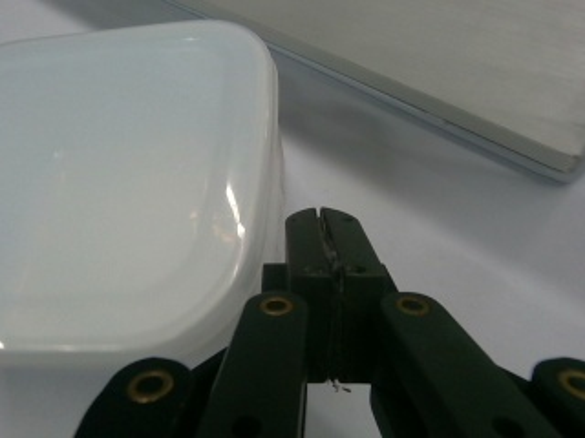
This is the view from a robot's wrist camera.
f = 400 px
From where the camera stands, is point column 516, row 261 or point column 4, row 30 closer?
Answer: The nearer one is point column 516, row 261.
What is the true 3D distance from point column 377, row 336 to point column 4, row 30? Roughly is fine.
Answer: Around 33 cm.
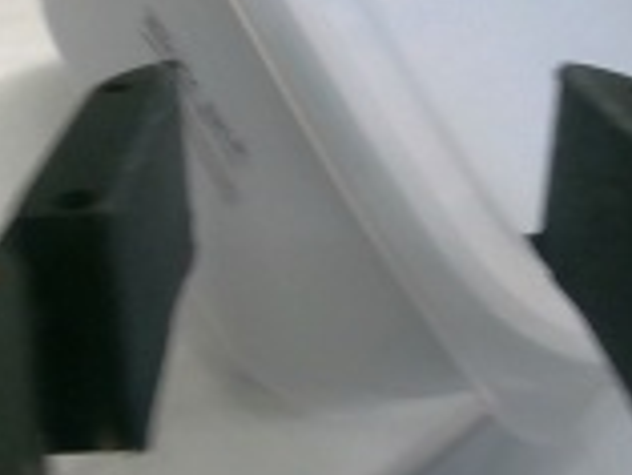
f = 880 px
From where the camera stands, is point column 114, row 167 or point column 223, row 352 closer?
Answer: The nearer one is point column 114, row 167.
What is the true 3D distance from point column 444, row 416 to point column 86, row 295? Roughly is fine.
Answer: Around 34 cm.
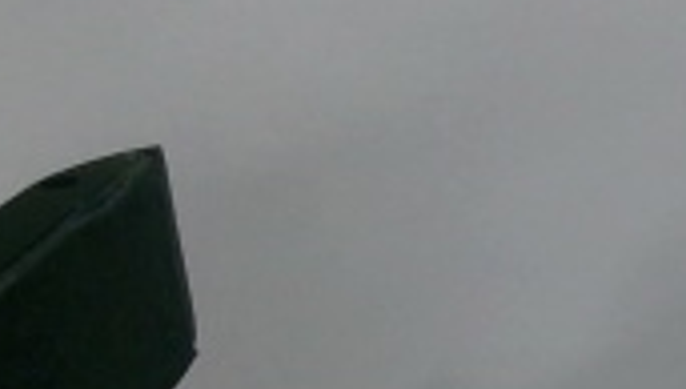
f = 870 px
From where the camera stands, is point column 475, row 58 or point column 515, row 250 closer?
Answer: The nearer one is point column 515, row 250.
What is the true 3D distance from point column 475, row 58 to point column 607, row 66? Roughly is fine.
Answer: Around 3 cm.
